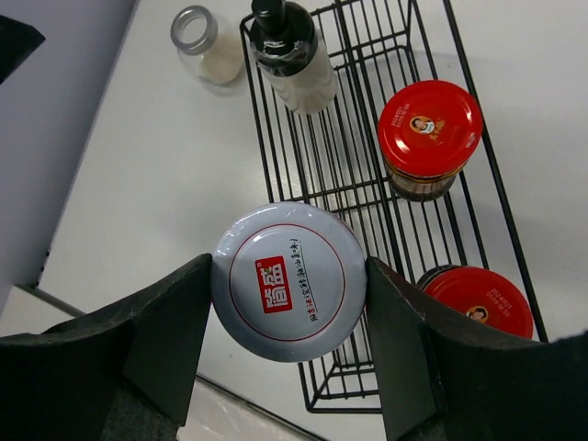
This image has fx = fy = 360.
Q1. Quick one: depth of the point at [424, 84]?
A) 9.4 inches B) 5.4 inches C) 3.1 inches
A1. A

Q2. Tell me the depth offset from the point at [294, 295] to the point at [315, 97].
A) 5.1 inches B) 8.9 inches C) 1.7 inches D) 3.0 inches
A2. B

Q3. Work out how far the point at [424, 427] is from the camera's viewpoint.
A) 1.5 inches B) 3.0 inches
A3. B

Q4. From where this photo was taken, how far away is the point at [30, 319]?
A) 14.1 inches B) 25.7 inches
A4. B

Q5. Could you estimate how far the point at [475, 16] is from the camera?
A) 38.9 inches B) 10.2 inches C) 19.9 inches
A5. C

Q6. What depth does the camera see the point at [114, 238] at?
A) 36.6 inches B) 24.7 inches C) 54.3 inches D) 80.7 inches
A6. B

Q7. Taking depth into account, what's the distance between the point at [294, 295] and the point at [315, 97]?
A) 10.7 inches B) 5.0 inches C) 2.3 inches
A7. A

